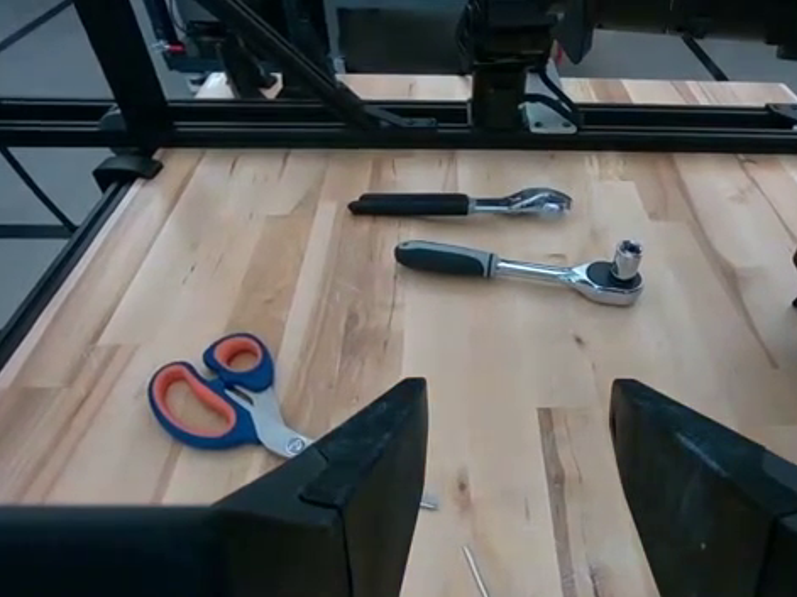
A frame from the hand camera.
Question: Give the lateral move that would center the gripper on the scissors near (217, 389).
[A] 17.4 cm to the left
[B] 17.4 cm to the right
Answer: [A]

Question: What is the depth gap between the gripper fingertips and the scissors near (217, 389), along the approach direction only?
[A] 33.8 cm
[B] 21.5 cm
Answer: [B]

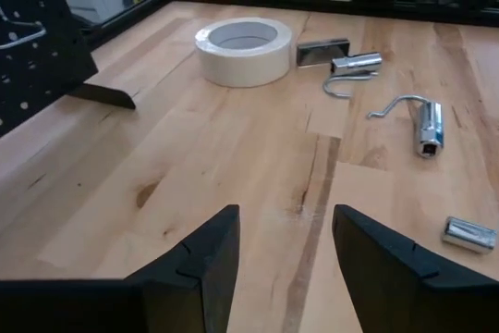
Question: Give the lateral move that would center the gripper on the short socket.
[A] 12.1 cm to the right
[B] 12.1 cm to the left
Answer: [A]

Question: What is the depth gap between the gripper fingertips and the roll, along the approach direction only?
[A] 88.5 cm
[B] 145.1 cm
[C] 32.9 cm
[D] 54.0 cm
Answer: [C]

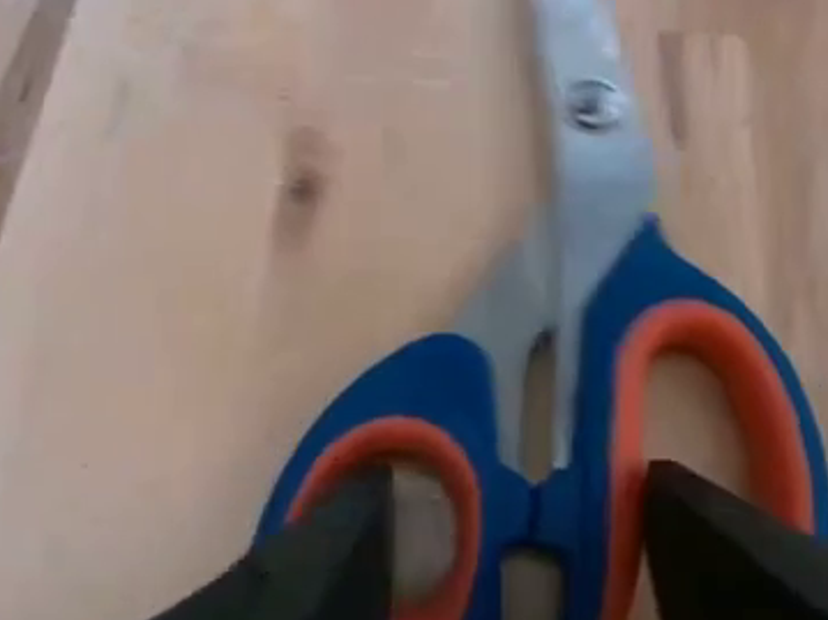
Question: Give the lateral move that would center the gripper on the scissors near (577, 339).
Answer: 0.9 cm to the right

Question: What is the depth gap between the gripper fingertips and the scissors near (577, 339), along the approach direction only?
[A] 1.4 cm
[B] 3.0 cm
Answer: [A]

